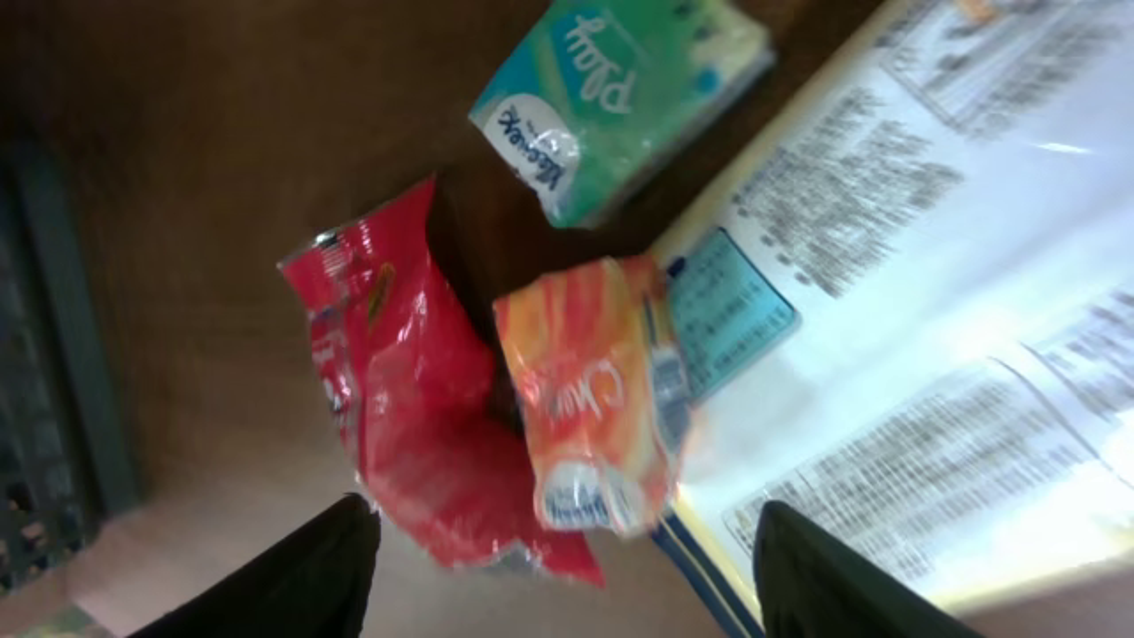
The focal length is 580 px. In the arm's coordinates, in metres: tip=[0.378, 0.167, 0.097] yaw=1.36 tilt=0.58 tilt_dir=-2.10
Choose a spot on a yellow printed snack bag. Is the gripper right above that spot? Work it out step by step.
Yellow printed snack bag: at (596, 369)
Spot straight below the gripper: (716, 381)
Error right in the image: about -0.024 m
Error up in the image: about 0.006 m
Image right, in the arm's axes = (cos(yaw), sin(yaw)) = (cos(1.36), sin(1.36)) = (0.209, 0.978)
Image up, in the arm's axes = (-sin(yaw), cos(yaw)) = (-0.978, 0.209)
Move = error right * image right + error up * image up = -0.024 * (0.209, 0.978) + 0.006 * (-0.978, 0.209) = (-0.011, -0.022) m
Target = tip + move = (0.378, 0.167) + (-0.011, -0.022) = (0.367, 0.145) m
Length of the move = sqrt((-0.011)^2 + (-0.022)^2) = 0.025 m
Lined up (within 0.02 m)? 0.025 >= 0.02, so no
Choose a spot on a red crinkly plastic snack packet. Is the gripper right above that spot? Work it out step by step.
Red crinkly plastic snack packet: at (399, 353)
Spot straight below the gripper: (716, 381)
Error right in the image: about -0.100 m
Error up in the image: about -0.003 m
Image right, in the arm's axes = (cos(yaw), sin(yaw)) = (cos(1.36), sin(1.36)) = (0.209, 0.978)
Image up, in the arm's axes = (-sin(yaw), cos(yaw)) = (-0.978, 0.209)
Move = error right * image right + error up * image up = -0.100 * (0.209, 0.978) + (-0.003) * (-0.978, 0.209) = (-0.018, -0.098) m
Target = tip + move = (0.378, 0.167) + (-0.018, -0.098) = (0.360, 0.069) m
Length of the move = sqrt((-0.018)^2 + (-0.098)^2) = 0.100 m
Lined up (within 0.02 m)? 0.100 >= 0.02, so no
